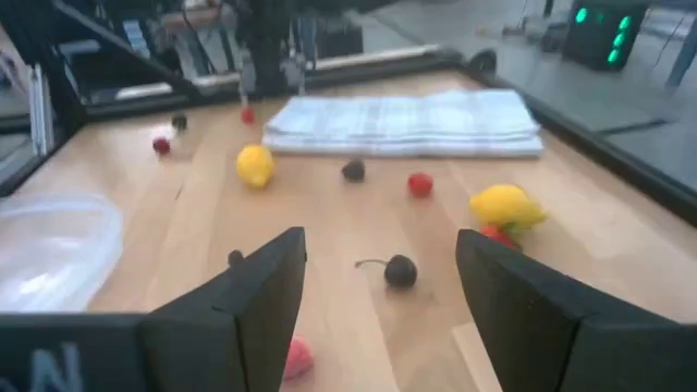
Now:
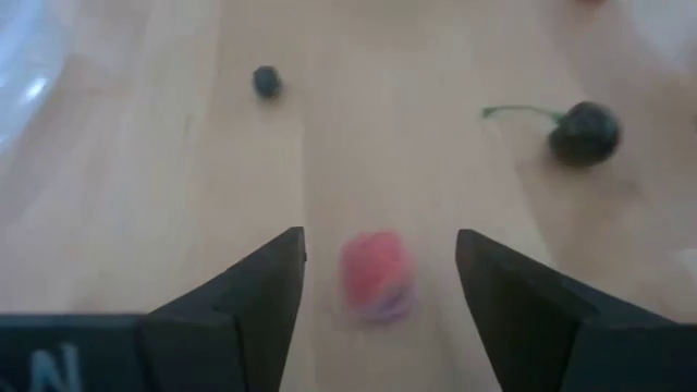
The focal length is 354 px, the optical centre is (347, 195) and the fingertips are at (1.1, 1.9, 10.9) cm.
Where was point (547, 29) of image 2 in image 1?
[396, 214]
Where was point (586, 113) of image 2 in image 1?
[397, 260]
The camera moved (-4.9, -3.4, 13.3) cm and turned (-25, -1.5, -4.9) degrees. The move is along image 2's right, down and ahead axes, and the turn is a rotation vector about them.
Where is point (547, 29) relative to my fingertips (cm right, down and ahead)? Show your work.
In image 1: (396, 214)
Lens distortion: small
Corrected for the turn = (396, 214) rotated by (25, 1.5, 4.9) degrees = (415, 58)
Shift in x = 415 − 547 = -132 px
Pixels from centre = 415 − 347 = 68 px
Depth = (focal length × move right − pixels from centre × move ahead) ÷ shift = (354 × (-4.9) − 68 × 13.3) ÷ (-132) = (-1734.6 − 904.4) ÷ (-132) = -2639 ÷ (-132) = 20.0 cm
Right of the camera ≈ 11.5 cm
Down from the camera ≈ -9.5 cm
From the fingertips = (right, down, depth) − fingertips = (11.5, -9.5, 20.0) − (1.1, 1.9, 10.9) = (10.4, -11.4, 9.1) cm
Between the fingers? no
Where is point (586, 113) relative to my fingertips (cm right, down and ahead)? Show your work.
In image 1: (397, 260)
Lens distortion: small
Corrected for the turn = (397, 260) rotated by (25, 1.5, 4.9) degrees = (408, 108)
Shift in x = 408 − 586 = -178 px
Pixels from centre = 408 − 347 = 61 px
Depth = (focal length × move right − pixels from centre × move ahead) ÷ shift = (354 × (-4.9) − 61 × 13.3) ÷ (-178) = (-1734.6 − 811.3) ÷ (-178) = -2545.9 ÷ (-178) = 14.3 cm
Right of the camera ≈ 9.8 cm
Down from the camera ≈ -3.4 cm
From the fingertips = (right, down, depth) − fingertips = (9.8, -3.4, 14.3) − (1.1, 1.9, 10.9) = (8.7, -5.3, 3.4) cm
Between the fingers? no
